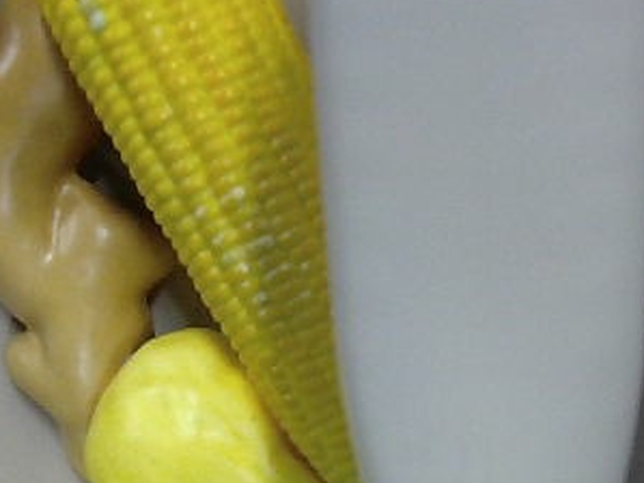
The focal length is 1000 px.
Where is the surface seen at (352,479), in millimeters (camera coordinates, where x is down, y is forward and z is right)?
(57, 233, 7)

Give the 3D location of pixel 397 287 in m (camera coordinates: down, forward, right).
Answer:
(0.005, 0.115, 0.009)

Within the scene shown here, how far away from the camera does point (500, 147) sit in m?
0.110

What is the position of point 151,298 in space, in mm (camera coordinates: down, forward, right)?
(16, 280, -47)

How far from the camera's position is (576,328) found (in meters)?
0.111

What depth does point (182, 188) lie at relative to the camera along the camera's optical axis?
23.3 cm

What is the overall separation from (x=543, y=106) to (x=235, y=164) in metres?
0.130

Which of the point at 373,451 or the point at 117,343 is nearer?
the point at 373,451

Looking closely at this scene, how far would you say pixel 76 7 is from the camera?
235mm

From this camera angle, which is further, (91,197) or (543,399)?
(91,197)

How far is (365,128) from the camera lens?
0.376ft

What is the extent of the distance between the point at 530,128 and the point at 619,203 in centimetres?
1.3

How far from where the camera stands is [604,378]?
11.2 cm

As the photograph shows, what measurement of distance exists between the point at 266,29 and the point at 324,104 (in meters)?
0.124

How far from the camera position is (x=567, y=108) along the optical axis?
10.9cm

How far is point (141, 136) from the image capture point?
0.774ft

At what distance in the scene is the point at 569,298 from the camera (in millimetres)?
111

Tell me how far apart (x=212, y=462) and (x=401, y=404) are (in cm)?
13.0

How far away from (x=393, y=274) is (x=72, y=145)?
16.7cm
